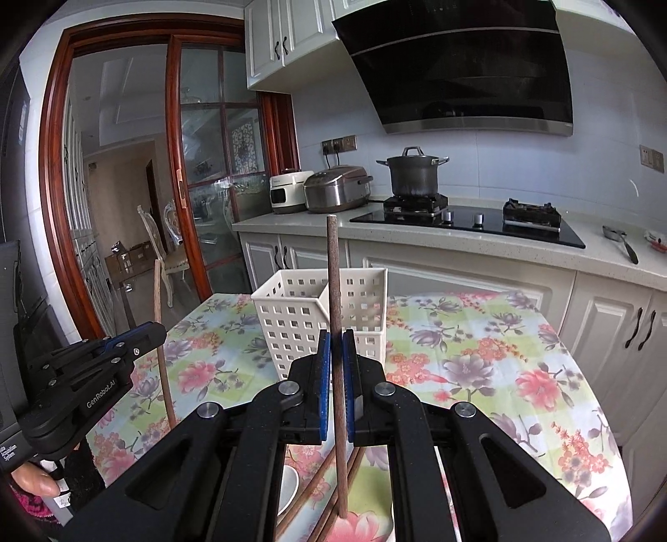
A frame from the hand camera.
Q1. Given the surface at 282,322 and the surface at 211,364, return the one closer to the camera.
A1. the surface at 282,322

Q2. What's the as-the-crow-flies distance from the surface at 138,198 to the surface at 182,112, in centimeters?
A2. 458.8 cm

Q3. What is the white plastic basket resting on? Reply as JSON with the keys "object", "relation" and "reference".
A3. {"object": "white plastic basket", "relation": "on", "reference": "table with a floral cover"}

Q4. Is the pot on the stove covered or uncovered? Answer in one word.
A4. Covered

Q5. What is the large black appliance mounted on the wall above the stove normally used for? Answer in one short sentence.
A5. It is used to draw away smoke, steam and smells from cooking.

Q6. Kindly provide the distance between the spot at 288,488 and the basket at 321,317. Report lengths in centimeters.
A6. 18.5 cm

